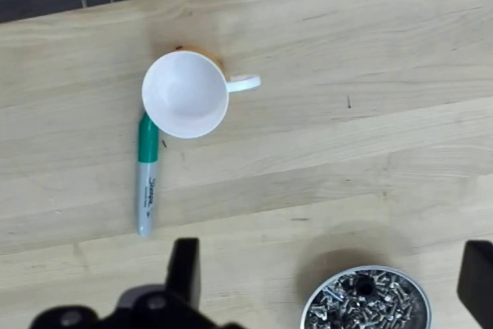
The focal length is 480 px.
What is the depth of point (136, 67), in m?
0.478
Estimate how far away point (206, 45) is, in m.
0.472
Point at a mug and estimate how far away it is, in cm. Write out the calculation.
Location: (187, 88)
Edges: (155, 123), (218, 62)
Size in the image = √((218 − 155)² + (123 − 62)²) = 88 px
Actual size ≈ 7.7 cm
Distance = focal length × actual size / size in the image = 480 × 7.7 / 88 = 42.0 cm
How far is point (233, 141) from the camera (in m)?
0.508
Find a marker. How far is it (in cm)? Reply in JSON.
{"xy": [146, 191], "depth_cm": 50.6}
